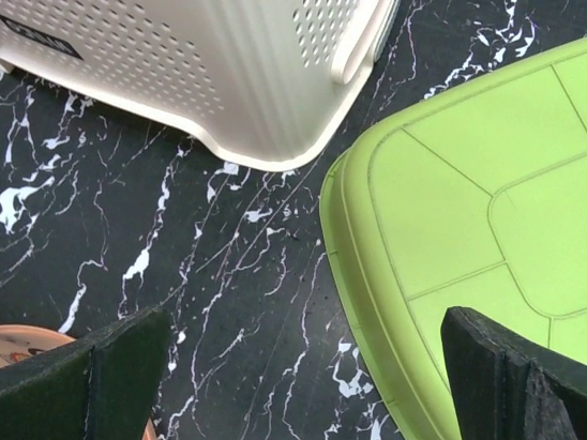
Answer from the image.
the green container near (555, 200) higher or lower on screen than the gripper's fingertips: Higher.
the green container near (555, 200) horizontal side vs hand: Right.
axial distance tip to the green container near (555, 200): 0.12 metres.
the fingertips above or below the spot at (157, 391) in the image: Above.
